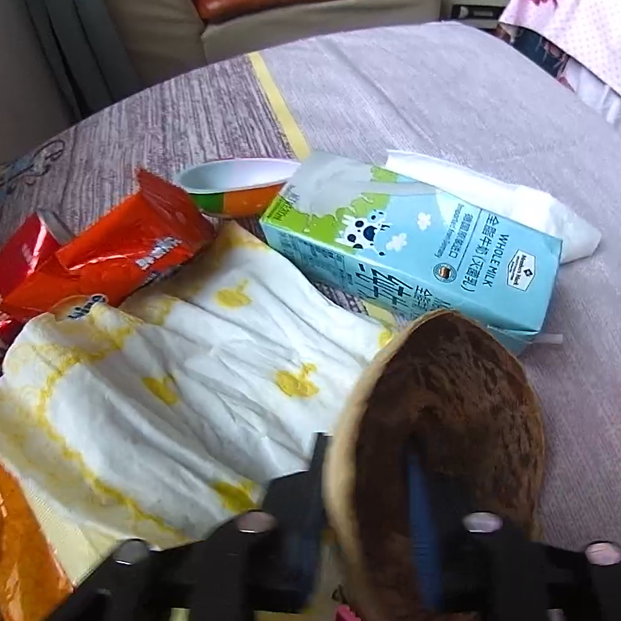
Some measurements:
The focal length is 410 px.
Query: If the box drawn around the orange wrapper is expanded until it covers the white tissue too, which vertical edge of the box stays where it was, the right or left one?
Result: left
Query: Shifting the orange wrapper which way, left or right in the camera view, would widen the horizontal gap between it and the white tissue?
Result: left
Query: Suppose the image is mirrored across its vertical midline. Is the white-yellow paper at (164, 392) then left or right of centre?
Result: right
